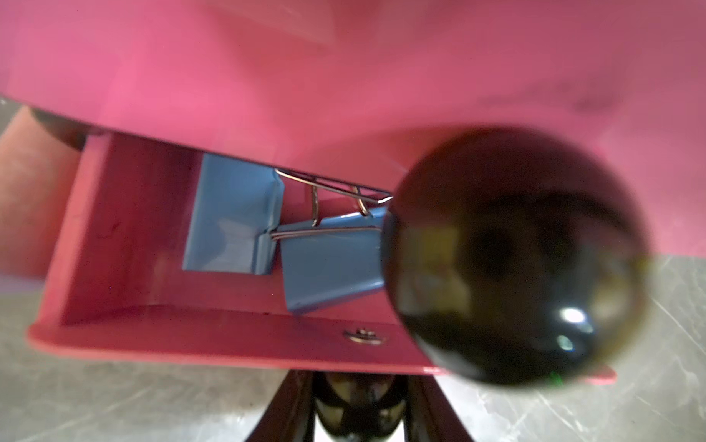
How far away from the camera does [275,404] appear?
7.0cm

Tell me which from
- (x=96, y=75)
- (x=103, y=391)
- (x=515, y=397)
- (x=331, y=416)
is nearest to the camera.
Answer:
(x=96, y=75)

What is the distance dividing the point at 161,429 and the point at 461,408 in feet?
0.429

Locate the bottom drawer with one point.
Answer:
(224, 348)

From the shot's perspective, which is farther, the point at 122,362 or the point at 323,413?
the point at 122,362

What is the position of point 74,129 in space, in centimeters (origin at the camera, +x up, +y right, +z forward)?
(2.0, -6.6, 6.1)

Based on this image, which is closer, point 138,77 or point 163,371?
point 138,77

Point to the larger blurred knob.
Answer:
(515, 256)

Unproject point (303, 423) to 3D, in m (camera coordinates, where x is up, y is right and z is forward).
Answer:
(-0.054, -0.014, 0.075)

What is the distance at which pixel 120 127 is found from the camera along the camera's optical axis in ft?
0.188

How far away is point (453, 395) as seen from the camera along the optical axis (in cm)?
12.6

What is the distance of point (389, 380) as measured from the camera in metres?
0.071

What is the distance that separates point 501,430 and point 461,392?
1.11 inches

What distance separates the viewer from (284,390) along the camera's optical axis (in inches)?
2.96

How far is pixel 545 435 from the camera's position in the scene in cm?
13.4

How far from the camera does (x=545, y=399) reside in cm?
13.6

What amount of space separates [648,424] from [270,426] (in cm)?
21.5

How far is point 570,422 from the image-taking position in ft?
0.451

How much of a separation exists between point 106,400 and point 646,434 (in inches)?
10.62
